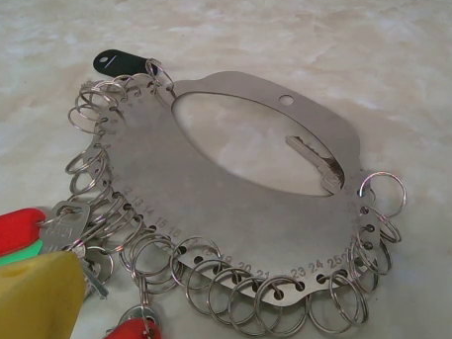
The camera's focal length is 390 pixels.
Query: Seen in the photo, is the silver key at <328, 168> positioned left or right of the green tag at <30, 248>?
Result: right
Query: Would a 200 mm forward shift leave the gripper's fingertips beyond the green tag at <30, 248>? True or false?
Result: true
